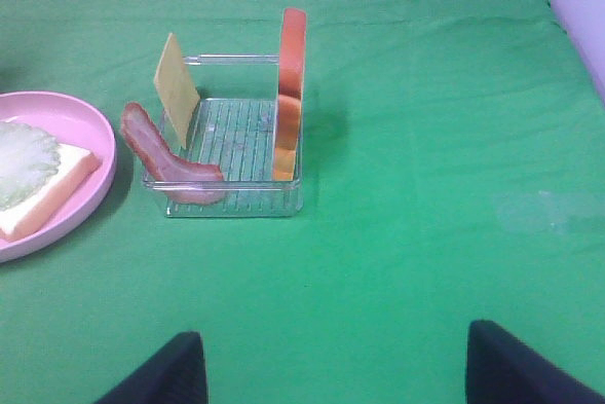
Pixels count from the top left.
If the gripper moves left in the camera's view, relative to the bacon at (165, 167) is it heading away from it or toward it? Answer: toward it
To reach the white bread slice at (22, 220) from the image centre, should the gripper move away from or towards the image's left edge? Answer: towards
If this photo were flipped top to bottom, which half would the white bread slice at (22, 220) appear in, left or right? Answer: left
